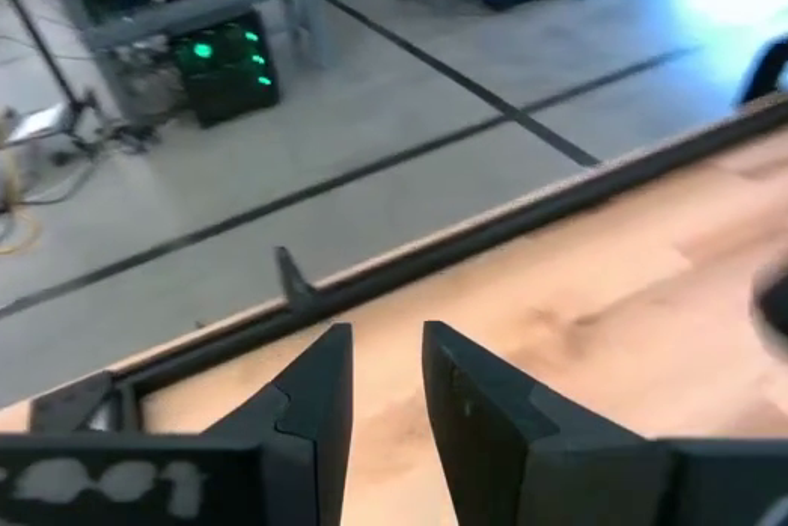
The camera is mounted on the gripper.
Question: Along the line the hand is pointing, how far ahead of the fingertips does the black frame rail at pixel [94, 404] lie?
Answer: 0.197 meters along the approach axis.

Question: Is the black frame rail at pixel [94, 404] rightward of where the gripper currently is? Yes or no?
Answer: No

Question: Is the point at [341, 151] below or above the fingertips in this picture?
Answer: The point at [341, 151] appears above the fingertips in the picture.

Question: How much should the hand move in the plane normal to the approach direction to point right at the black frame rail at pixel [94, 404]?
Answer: Go 0.194 meters left and 0.163 meters down.

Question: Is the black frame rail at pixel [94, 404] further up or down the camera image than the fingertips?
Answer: In the camera image, the black frame rail at pixel [94, 404] appears further down.

